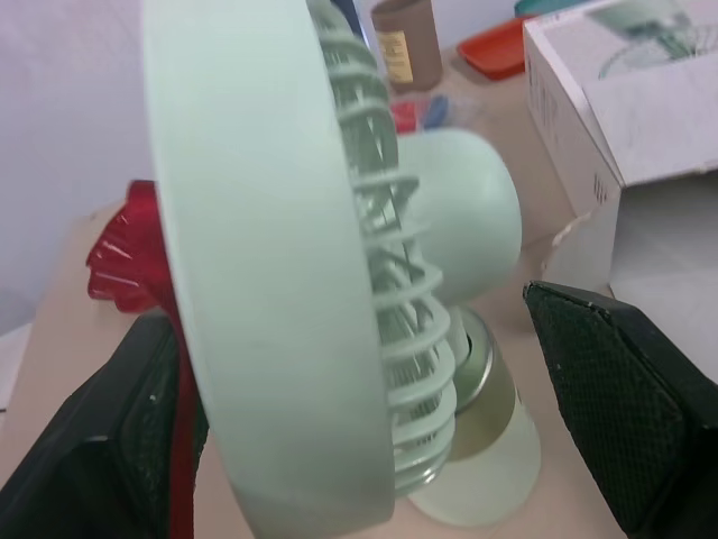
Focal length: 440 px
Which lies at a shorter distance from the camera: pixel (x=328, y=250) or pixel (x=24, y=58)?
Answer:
pixel (x=328, y=250)
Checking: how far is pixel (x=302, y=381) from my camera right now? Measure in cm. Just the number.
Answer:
6.1
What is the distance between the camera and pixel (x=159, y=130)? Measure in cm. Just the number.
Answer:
6.2
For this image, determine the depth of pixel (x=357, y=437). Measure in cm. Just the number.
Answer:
6.4
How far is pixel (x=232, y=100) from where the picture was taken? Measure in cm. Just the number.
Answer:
6.0
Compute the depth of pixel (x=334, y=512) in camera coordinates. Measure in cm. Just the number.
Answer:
7.1
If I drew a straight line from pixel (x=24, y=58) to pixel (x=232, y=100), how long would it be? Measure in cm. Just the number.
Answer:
74.3
